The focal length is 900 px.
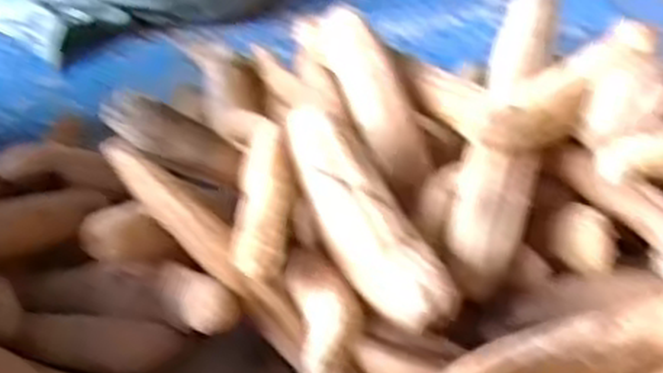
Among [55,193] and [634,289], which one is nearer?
[634,289]

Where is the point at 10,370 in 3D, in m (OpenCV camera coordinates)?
(-0.367, 0.211, 1.004)

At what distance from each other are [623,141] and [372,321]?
379 mm

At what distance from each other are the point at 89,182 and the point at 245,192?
1.150ft

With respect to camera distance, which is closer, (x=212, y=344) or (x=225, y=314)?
(x=225, y=314)

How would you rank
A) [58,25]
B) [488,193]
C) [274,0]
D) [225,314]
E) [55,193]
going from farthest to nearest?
[274,0]
[58,25]
[55,193]
[488,193]
[225,314]

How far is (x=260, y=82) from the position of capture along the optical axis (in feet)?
5.262

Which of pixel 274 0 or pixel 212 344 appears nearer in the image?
pixel 212 344

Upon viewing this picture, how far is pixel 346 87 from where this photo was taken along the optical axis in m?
1.378

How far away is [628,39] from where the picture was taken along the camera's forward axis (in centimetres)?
124.9

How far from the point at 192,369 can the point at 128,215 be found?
230mm

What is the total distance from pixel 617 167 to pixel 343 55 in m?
0.477

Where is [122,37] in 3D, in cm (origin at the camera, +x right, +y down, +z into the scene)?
(-46.4, -33.1, 198.5)

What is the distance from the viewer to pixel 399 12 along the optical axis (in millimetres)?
2318

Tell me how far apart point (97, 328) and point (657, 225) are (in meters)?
0.731

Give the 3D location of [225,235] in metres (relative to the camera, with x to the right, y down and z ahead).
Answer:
(-0.129, 0.060, 1.088)

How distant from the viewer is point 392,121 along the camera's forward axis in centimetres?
133.6

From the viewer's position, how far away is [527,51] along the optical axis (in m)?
1.242

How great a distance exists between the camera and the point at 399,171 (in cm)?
130.9

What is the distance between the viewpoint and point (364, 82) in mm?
1366

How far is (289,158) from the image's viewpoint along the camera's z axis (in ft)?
3.779

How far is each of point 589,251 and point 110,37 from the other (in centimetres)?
124.4

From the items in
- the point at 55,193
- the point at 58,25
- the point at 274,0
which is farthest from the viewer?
the point at 274,0
